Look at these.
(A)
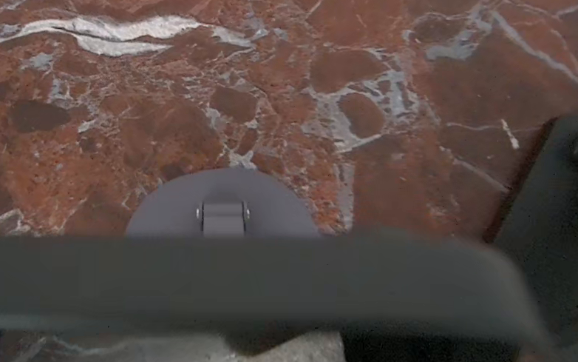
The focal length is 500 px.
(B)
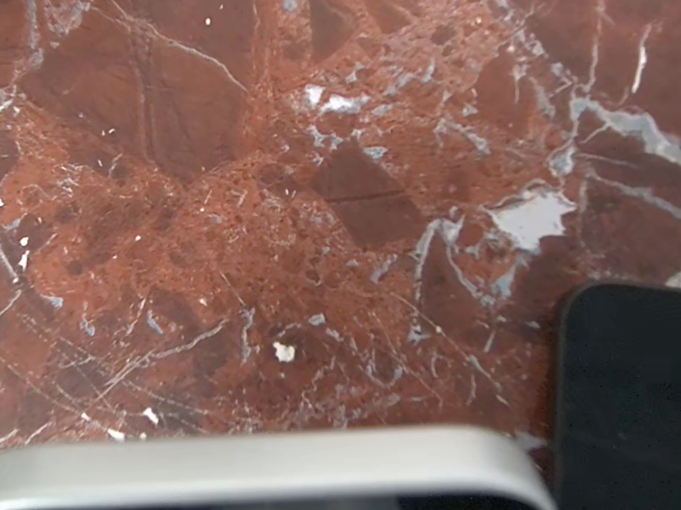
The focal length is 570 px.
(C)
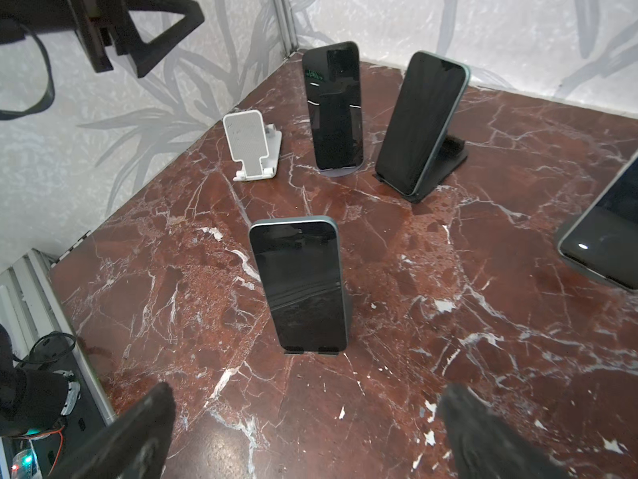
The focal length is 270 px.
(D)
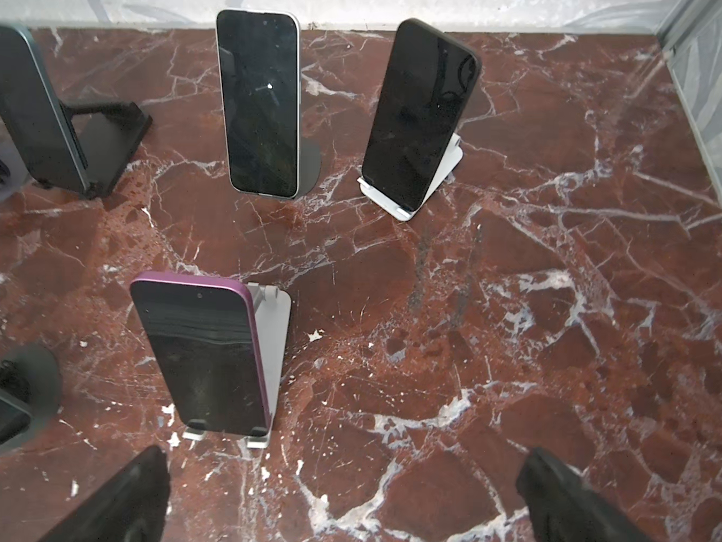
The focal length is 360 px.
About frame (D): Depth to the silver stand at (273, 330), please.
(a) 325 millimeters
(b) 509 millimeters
a
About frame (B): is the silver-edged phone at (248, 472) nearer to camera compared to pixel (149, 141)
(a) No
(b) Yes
b
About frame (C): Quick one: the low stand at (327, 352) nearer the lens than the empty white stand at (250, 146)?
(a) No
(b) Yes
b
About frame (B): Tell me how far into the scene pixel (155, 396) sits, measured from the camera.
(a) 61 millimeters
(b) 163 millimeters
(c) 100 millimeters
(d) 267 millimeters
b
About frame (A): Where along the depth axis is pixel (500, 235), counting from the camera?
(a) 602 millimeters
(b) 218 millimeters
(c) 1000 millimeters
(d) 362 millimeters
b
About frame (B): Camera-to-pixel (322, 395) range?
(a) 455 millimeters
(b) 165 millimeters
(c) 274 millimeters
b
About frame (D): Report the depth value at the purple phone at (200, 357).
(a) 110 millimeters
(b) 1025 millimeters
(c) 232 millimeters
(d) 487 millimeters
c
